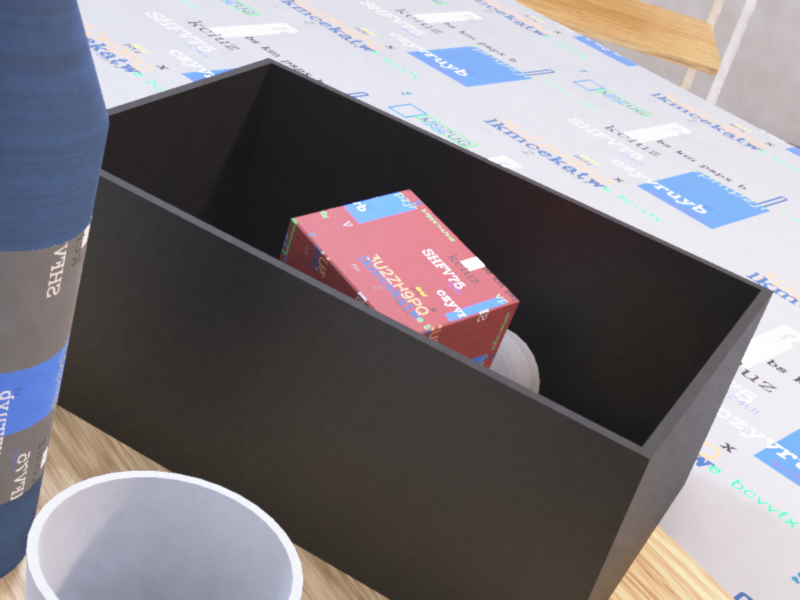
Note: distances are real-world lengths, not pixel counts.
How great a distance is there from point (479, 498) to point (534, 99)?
0.715m

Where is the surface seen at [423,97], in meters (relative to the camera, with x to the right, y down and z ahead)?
(0.019, -0.167, 1.141)

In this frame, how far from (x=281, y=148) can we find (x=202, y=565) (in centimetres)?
36.5

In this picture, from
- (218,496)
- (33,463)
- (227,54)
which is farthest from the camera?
(227,54)

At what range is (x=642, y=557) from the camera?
66.5 centimetres

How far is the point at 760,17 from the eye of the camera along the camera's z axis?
3.829 meters

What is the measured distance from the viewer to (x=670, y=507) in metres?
0.712

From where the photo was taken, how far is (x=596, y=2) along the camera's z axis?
2510mm

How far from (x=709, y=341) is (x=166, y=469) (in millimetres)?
276

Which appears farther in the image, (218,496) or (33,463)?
(33,463)

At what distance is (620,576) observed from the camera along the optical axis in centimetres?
63.1

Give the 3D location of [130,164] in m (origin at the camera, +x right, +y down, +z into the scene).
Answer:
(-0.132, -0.066, 0.679)

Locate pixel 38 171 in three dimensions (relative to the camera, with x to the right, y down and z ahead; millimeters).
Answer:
(-116, -41, 444)

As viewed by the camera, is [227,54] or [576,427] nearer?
[576,427]

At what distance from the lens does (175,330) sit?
59.6 centimetres

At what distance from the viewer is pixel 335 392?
1.861 feet

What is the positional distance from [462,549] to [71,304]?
187 mm

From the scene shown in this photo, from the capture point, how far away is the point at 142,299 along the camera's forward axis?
0.599m

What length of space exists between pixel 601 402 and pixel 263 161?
0.232m

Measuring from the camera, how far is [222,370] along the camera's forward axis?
0.591m

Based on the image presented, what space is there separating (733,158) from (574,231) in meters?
0.559

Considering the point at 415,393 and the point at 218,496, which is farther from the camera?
the point at 415,393

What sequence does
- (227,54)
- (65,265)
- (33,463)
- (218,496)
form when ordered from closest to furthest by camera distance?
(218,496) → (65,265) → (33,463) → (227,54)
